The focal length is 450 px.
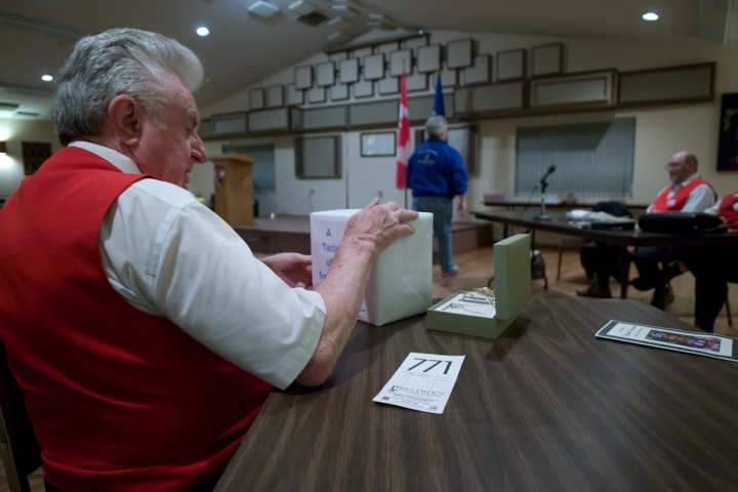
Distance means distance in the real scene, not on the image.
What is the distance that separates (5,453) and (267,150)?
27.2 feet

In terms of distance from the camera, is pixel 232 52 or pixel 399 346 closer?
pixel 399 346

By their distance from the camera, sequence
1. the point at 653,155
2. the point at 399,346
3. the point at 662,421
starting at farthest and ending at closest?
the point at 653,155, the point at 399,346, the point at 662,421

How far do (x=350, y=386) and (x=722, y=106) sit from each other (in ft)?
20.4

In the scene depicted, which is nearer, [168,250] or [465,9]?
[168,250]

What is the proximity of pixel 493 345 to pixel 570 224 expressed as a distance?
7.35 feet

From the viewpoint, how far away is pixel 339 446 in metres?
0.55

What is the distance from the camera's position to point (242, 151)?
8977 mm

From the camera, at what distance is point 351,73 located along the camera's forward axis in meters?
7.53

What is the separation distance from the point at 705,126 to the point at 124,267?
21.2 ft

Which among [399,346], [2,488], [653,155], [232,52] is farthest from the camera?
[232,52]

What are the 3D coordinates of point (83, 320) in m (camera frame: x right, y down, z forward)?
(-0.39, 0.10, 0.61)

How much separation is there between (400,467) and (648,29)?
5.89 m

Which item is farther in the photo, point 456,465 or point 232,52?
point 232,52

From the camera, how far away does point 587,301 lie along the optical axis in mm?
1158

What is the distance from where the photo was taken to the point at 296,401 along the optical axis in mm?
663

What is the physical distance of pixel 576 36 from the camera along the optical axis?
5.70 metres

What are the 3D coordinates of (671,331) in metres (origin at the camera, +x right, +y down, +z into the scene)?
(0.61, 0.17, 0.91)

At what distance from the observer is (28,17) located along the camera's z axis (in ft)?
17.0

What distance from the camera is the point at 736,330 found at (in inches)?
108

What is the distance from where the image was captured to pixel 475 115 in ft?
20.9

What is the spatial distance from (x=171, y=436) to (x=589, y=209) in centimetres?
598

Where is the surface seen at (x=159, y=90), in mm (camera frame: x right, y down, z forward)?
(-341, -253, 732)
